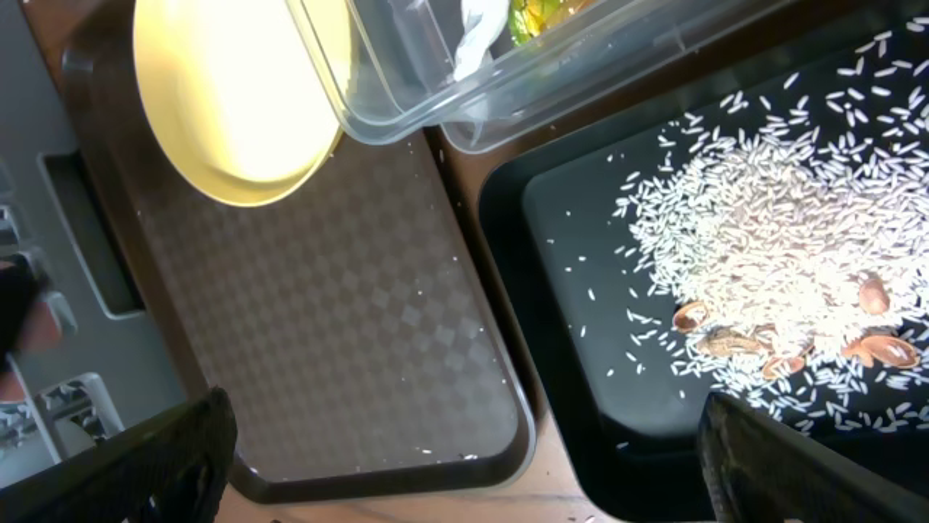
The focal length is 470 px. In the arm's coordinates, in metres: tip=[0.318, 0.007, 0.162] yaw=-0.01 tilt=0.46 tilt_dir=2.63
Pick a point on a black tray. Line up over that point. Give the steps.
Black tray: pixel (549, 193)
Spot straight below the gripper: (590, 266)
Error right in the image: about -0.023 m
Error up in the image: about 0.037 m
Image right, in the arm's axes = (cos(yaw), sin(yaw)) = (cos(-0.01), sin(-0.01)) = (1.000, -0.010)
Image up, in the arm's axes = (-sin(yaw), cos(yaw)) = (0.010, 1.000)
Move = error right * image right + error up * image up = -0.023 * (1.000, -0.010) + 0.037 * (0.010, 1.000) = (-0.023, 0.037) m
New position = tip + move = (0.318, 0.007) + (-0.023, 0.037) = (0.295, 0.044) m
Distance to move = sqrt((-0.023)^2 + 0.037^2) = 0.044 m
Lined up before moving (within 0.02 m)? 0.044 >= 0.02, so no
